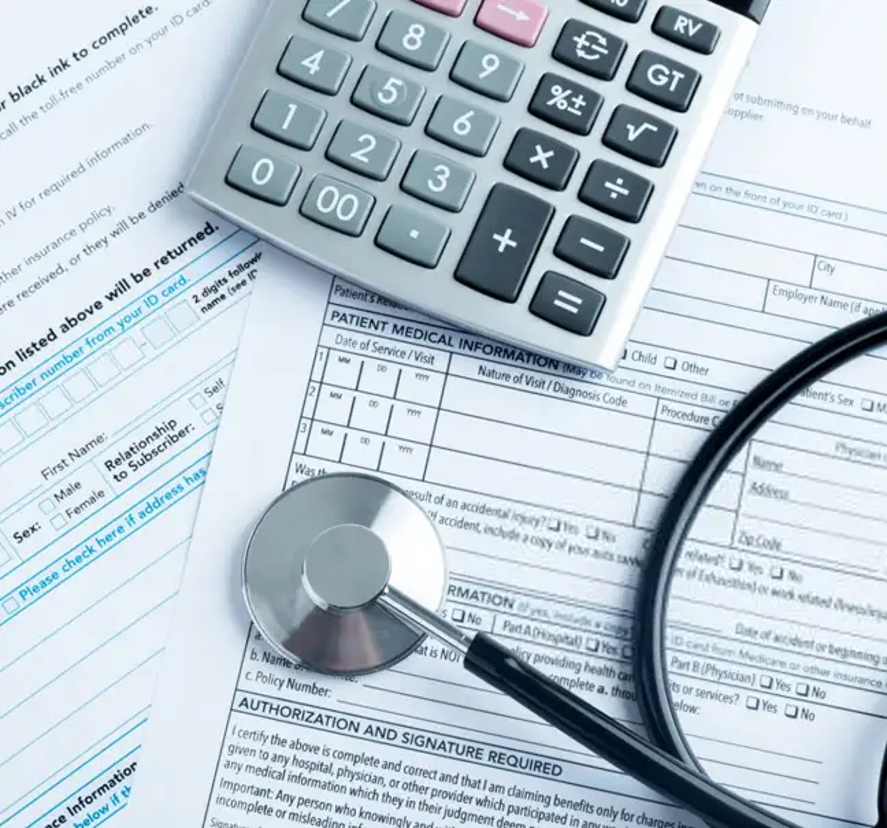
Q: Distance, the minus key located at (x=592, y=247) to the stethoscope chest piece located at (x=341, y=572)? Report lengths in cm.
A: about 8.8 centimetres
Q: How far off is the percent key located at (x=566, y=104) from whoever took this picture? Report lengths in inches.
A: about 14.9 inches
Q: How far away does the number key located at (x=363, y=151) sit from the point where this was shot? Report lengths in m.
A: about 0.376 metres
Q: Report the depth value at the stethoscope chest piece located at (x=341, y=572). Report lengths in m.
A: about 0.358 metres
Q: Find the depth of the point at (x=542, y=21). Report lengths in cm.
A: about 38.3 centimetres
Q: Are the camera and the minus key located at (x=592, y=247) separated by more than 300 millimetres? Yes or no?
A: yes
